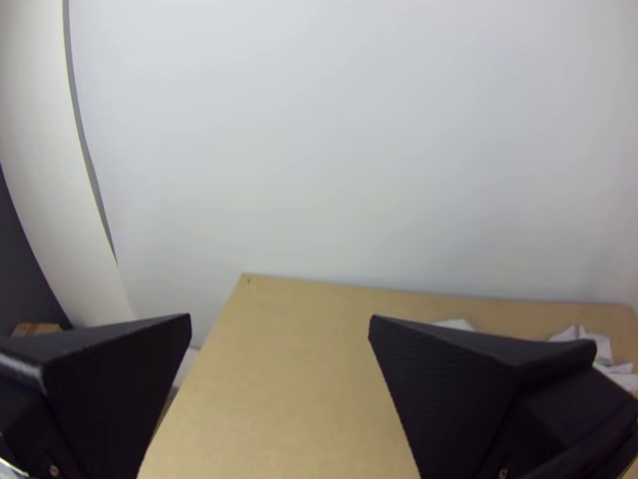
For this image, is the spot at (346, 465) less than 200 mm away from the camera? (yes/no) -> No
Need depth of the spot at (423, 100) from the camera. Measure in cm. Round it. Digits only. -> 46
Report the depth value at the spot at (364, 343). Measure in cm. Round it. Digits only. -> 53
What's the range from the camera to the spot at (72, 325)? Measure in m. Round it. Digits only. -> 1.06
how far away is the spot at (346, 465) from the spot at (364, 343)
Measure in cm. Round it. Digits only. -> 23
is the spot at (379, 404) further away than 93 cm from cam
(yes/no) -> No
